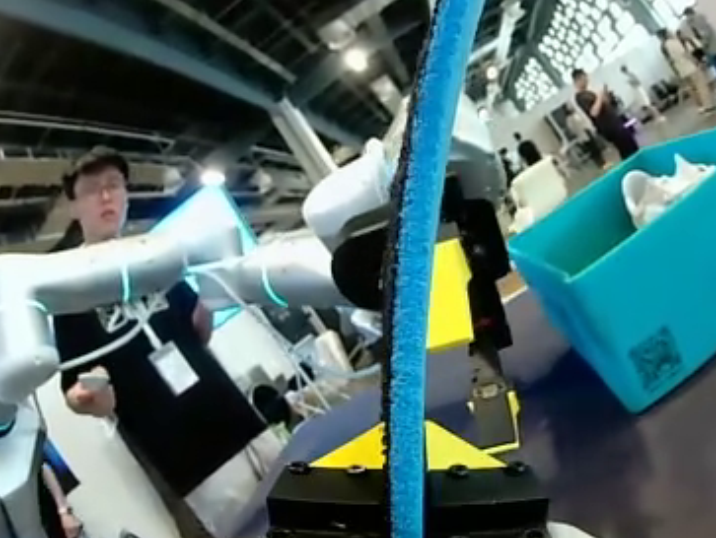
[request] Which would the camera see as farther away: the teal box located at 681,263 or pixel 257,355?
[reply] pixel 257,355
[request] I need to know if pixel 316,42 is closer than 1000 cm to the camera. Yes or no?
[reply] yes
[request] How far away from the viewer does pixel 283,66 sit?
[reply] 636.2 cm
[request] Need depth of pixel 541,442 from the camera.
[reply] 34.7 cm
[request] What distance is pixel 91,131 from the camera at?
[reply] 485.7 cm
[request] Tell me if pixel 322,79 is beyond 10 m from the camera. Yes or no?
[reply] no
